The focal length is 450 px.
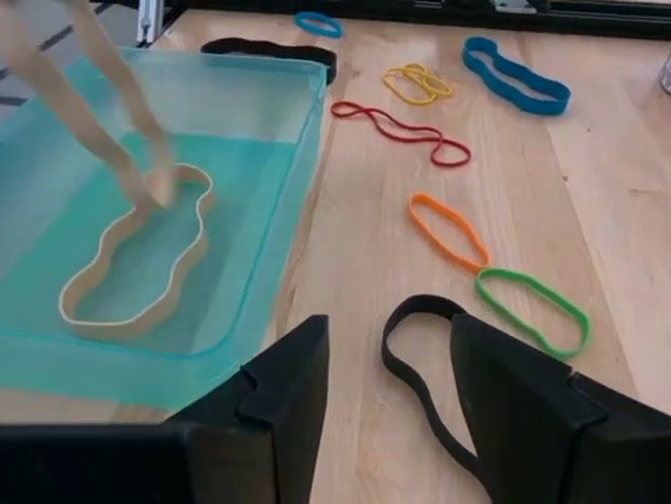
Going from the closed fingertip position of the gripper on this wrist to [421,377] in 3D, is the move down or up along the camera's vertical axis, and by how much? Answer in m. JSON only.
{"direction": "down", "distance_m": 0.046}

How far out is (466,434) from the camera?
0.214 metres

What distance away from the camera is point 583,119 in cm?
41.2

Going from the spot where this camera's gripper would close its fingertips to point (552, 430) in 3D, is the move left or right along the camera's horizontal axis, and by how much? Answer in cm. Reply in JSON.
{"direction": "right", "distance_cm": 1.8}

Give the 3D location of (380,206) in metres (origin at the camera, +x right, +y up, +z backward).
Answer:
(0.033, 0.033, -0.326)

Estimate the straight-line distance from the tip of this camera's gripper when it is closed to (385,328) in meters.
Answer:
0.140

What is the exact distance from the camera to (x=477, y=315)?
26.1 centimetres

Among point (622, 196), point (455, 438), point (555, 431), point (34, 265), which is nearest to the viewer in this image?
point (555, 431)

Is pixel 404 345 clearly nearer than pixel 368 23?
Yes

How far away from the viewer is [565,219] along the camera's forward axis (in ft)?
1.044

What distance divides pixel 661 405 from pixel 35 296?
34.7 centimetres

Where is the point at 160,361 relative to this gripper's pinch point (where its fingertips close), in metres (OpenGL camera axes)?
(-0.080, -0.023, -0.066)

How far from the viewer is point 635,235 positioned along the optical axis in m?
0.306

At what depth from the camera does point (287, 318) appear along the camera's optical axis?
260 millimetres

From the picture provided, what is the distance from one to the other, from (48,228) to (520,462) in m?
0.327

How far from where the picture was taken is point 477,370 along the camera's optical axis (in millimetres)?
89

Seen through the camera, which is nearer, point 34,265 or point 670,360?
point 670,360

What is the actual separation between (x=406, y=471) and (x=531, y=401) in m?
0.154

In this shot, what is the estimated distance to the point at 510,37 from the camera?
1.771 feet

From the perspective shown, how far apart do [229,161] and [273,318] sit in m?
0.157

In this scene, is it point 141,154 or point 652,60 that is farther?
point 652,60

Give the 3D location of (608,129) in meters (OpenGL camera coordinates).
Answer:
(0.246, 0.110, -0.401)

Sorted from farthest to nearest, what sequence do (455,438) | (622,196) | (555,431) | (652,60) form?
(652,60)
(622,196)
(455,438)
(555,431)

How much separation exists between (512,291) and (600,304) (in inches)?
2.05

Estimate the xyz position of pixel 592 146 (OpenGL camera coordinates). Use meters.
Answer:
(0.219, 0.090, -0.381)

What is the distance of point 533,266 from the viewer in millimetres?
287

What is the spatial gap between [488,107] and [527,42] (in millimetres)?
175
